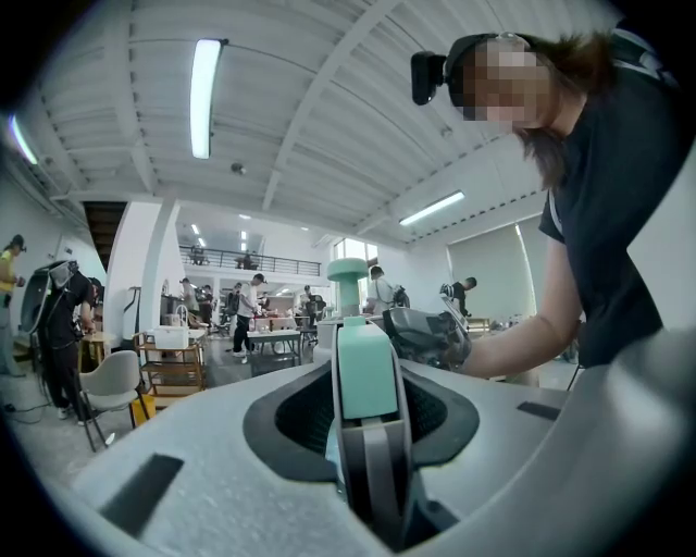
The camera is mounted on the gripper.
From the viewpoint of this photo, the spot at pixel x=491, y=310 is 3.15m away.
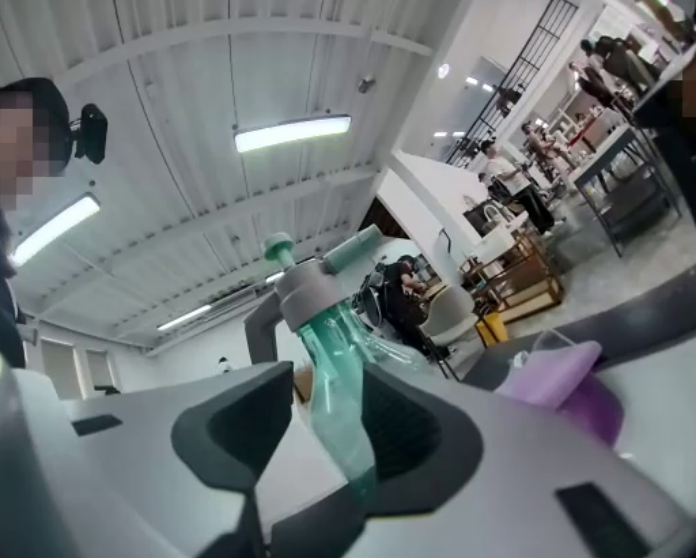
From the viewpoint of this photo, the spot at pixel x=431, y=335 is 1.59m away.
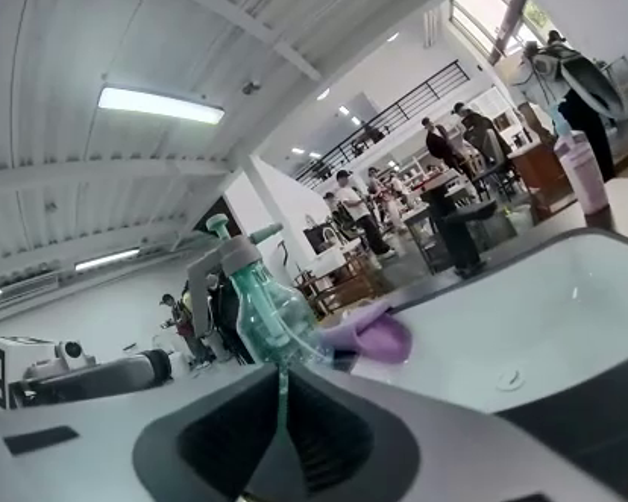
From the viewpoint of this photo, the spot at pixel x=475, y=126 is 2.48m away.
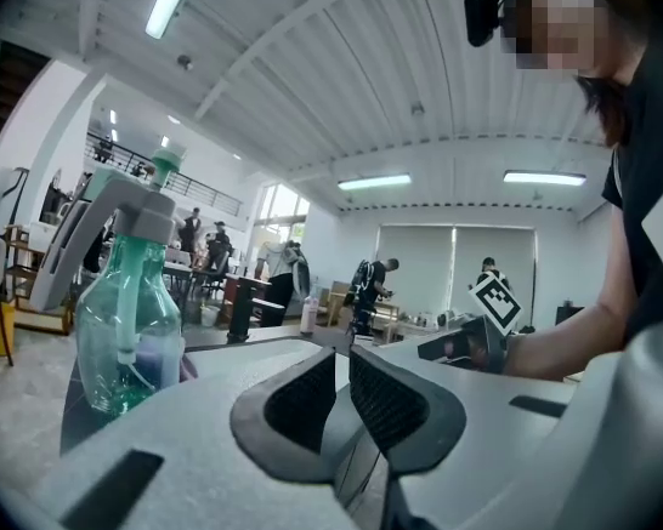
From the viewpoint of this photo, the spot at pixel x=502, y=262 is 2.98m away.
